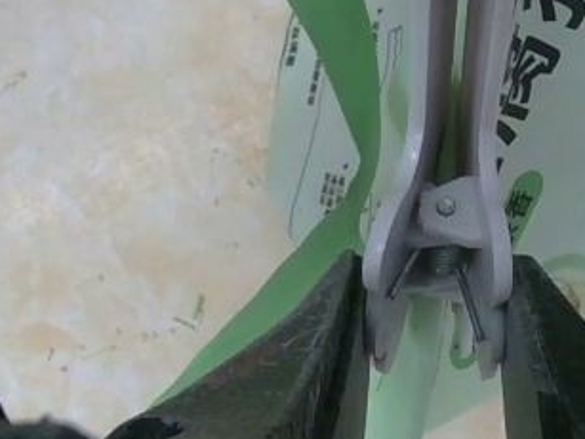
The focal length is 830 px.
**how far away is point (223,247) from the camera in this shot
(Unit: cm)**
36.6 cm

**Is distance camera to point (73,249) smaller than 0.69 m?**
Yes

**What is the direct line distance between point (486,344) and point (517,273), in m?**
0.017 m

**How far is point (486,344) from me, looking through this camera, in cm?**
13.8 cm

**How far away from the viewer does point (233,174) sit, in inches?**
14.1 in

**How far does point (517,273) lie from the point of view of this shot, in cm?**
12.7 cm

